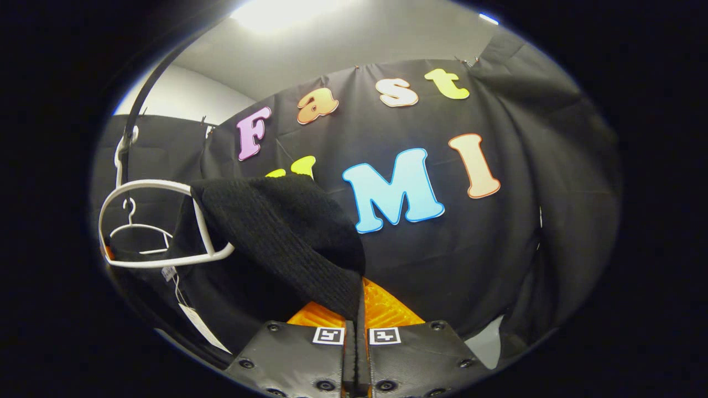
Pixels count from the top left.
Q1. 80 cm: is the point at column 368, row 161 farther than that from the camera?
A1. No.

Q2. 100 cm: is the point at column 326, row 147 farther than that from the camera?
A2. No.

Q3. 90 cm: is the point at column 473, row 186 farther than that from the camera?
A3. No.

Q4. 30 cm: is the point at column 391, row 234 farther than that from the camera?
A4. Yes.

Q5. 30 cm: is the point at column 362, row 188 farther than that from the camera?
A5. Yes.

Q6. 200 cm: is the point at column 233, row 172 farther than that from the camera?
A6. No.

